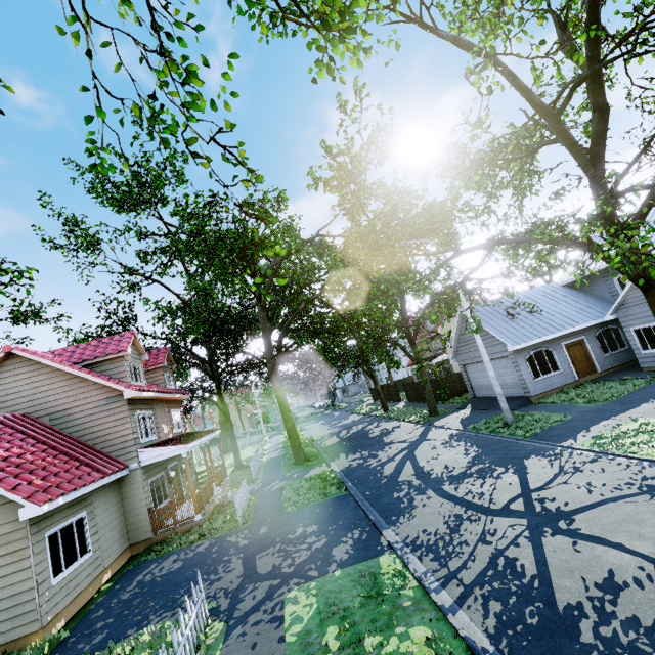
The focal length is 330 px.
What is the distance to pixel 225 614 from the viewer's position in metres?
7.36

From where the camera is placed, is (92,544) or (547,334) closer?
(92,544)

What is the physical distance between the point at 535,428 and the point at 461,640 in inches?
442

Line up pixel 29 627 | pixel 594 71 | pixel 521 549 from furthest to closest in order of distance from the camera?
pixel 29 627
pixel 594 71
pixel 521 549

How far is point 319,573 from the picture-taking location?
7910mm

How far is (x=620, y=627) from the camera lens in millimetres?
4508

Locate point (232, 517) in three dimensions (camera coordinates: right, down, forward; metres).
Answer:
(-4.00, 8.02, 13.84)

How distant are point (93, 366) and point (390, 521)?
14.0 m

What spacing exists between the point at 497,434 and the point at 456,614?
10.9 m

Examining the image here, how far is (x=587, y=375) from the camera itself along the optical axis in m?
19.0

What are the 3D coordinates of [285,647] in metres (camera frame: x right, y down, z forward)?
(-0.76, 5.73, 5.87)

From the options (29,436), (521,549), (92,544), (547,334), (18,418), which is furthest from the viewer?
(547,334)

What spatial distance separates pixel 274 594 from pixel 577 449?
10183 millimetres

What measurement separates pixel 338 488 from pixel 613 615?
1057 cm

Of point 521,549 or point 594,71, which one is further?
point 594,71

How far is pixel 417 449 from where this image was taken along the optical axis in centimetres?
1648

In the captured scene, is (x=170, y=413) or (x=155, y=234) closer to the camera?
(x=170, y=413)

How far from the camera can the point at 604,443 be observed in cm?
1049

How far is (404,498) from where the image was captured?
1100 centimetres

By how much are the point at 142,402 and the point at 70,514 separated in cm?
595

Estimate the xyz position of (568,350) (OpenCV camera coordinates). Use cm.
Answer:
(1417, 135, 1925)

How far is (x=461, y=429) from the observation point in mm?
17766

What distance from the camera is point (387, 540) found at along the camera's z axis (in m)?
8.65
